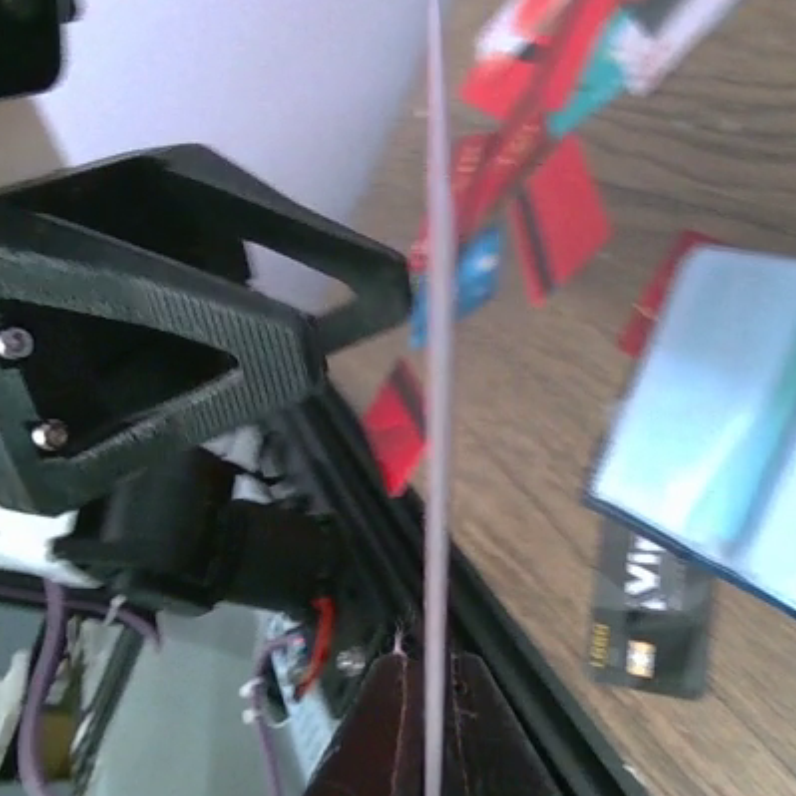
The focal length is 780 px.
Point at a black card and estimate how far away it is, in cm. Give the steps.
Location: (651, 599)
Opposite edges: (645, 689), (659, 544)
Size in the image = sqrt((659 - 645)**2 + (689 - 544)**2) = 146 px
Real size ~ 4.9 cm
Depth = focal length * real size / size in the image = 780 * 4.9 / 146 = 26.2 cm
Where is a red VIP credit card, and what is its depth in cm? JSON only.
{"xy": [559, 214], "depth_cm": 38.9}
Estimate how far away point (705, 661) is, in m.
0.24
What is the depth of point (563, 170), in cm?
39.8
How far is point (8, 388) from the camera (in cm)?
15.7
